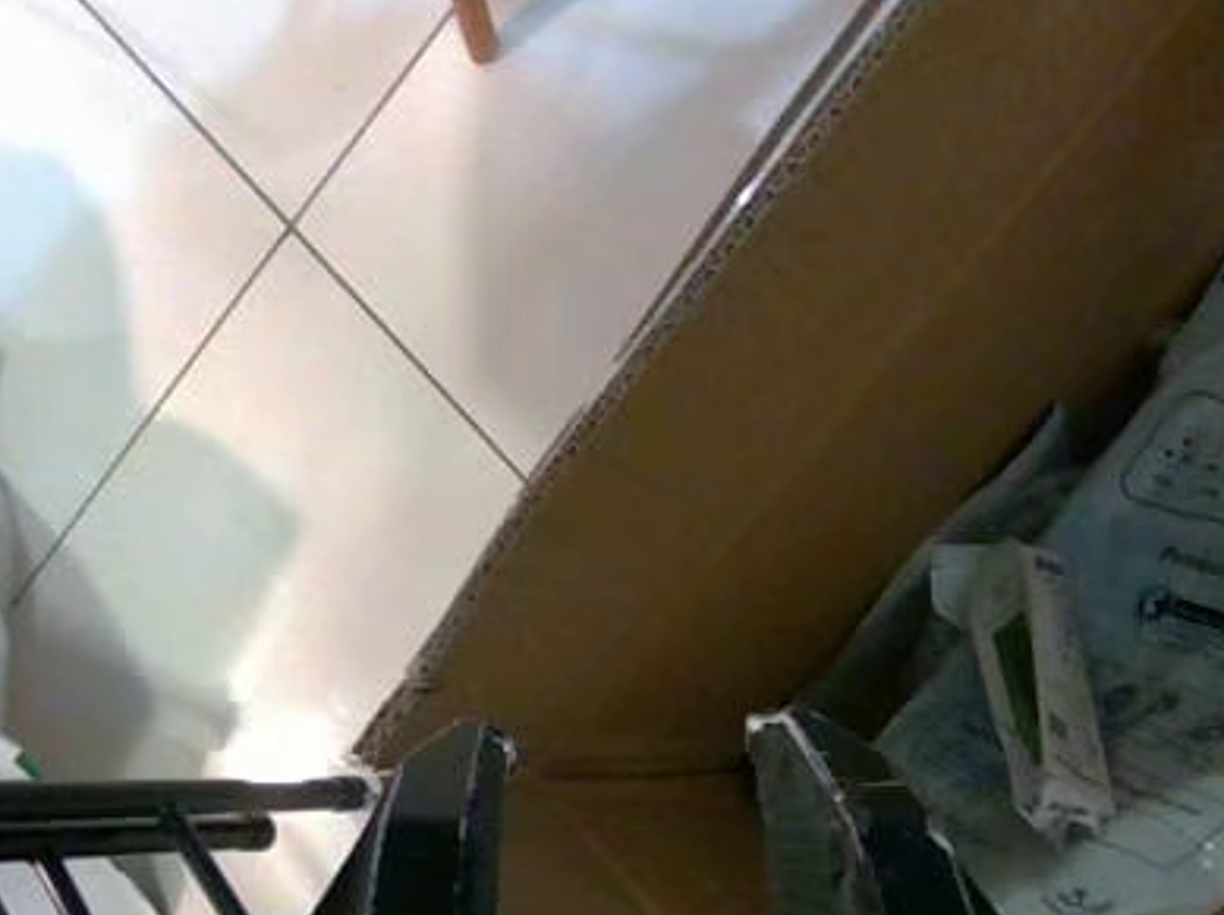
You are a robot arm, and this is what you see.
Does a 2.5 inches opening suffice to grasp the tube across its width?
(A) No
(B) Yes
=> B
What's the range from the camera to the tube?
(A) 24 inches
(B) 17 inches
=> B
